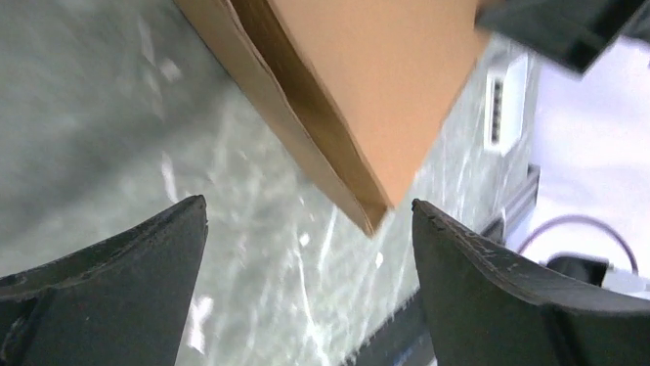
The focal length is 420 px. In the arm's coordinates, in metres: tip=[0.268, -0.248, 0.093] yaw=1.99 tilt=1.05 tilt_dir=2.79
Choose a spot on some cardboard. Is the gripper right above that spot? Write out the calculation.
Cardboard: pixel (327, 5)
Going straight down, the gripper lands at: (181, 169)
Offset right in the image ≈ 0.024 m
Offset up in the image ≈ 0.070 m
Image right, in the arm's axes = (cos(yaw), sin(yaw)) = (cos(1.99), sin(1.99)) = (-0.407, 0.913)
Image up, in the arm's axes = (-sin(yaw), cos(yaw)) = (-0.913, -0.407)
Move = offset right × image right + offset up × image up = 0.024 × (-0.407, 0.913) + 0.070 × (-0.913, -0.407) = (-0.074, -0.007) m
Target = tip + move = (0.268, -0.248) + (-0.074, -0.007) = (0.194, -0.255) m
Distance to move = √((-0.074)² + (-0.007)²) = 0.074 m
Lined up (within 0.02 m)? 0.074 ≥ 0.02, so no
